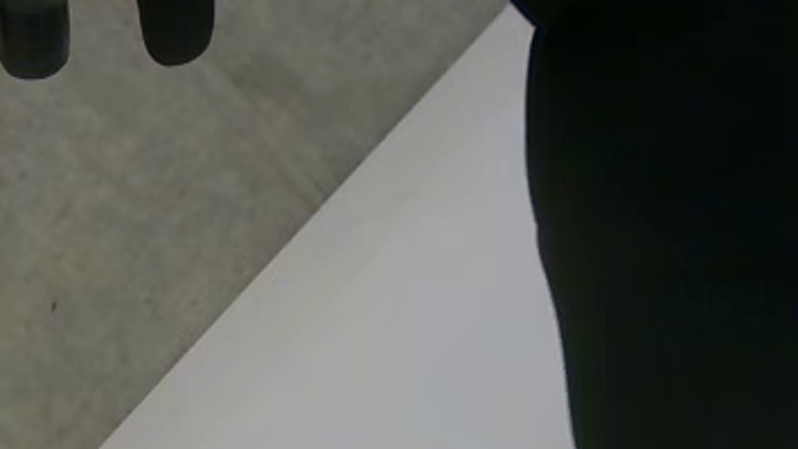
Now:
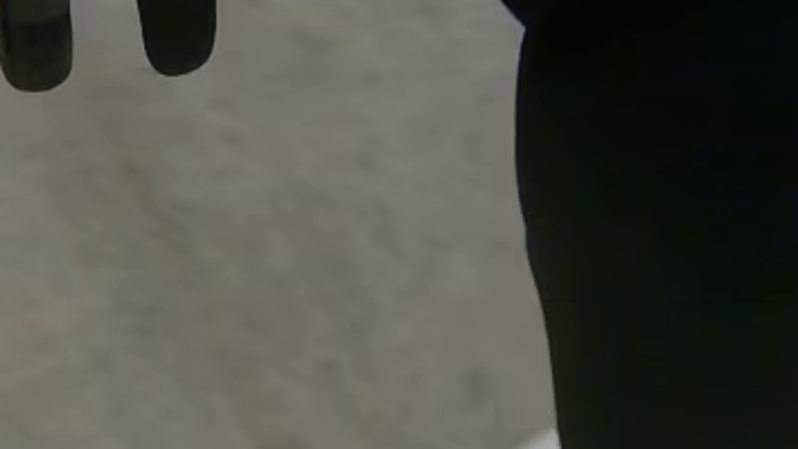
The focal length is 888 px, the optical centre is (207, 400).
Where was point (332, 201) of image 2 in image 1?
out of view
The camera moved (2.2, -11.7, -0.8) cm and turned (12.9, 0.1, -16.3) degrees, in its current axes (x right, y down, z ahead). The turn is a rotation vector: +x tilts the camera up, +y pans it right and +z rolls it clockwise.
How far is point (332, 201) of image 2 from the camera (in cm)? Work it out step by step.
Same point in image 1: out of view, so can't triangulate
Estimated depth: about 73.7 cm
